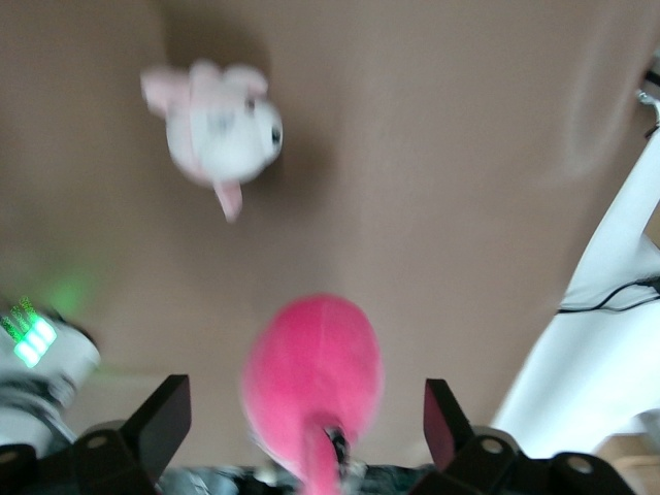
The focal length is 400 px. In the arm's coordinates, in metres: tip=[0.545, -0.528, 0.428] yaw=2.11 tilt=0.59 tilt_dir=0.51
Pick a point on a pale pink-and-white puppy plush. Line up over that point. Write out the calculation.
Pale pink-and-white puppy plush: at (217, 129)
Going straight down, the gripper lands at: (327, 86)
Error right in the picture ≈ -0.108 m
Error up in the picture ≈ -0.001 m
Picture right, in the arm's axes = (cos(yaw), sin(yaw)) = (cos(2.11), sin(2.11)) = (-0.513, 0.858)
Picture up, in the arm's axes = (-sin(yaw), cos(yaw)) = (-0.858, -0.513)
Move = error right · picture right + error up · picture up = -0.108 · (-0.513, 0.858) + (-0.001) · (-0.858, -0.513) = (0.056, -0.092) m
New position = tip + move = (0.545, -0.528) + (0.056, -0.092) = (0.601, -0.620) m
Distance to move = √(0.056² + (-0.092)²) = 0.108 m
Lined up already (within 0.02 m)? 0.108 ≥ 0.02, so no
